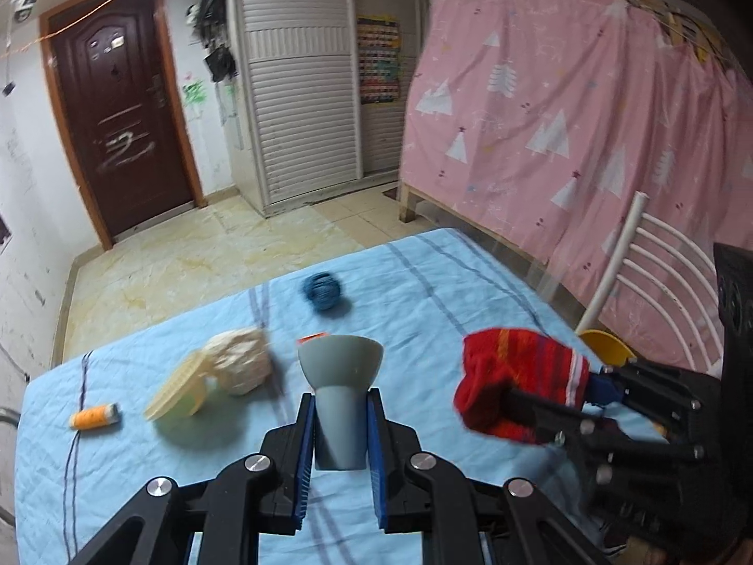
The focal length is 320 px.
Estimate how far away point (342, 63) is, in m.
1.483
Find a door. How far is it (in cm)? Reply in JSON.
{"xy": [119, 100], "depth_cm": 137.3}
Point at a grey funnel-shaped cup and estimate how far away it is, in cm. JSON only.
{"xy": [341, 381], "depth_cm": 11.3}
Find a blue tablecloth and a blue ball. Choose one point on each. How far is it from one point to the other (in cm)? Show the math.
Blue tablecloth: at (440, 291), depth: about 30.6 cm
Blue ball: at (323, 291), depth: about 28.3 cm
Gap across the image: about 11.5 cm
Depth gap = 30.6 - 28.3 = 2.3 cm
Straight-line distance = sqrt(gap across the image^2 + depth gap^2) = sqrt(11.5^2 + 2.3^2) = 11.7 cm
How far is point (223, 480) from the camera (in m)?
0.068
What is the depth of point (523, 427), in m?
0.131
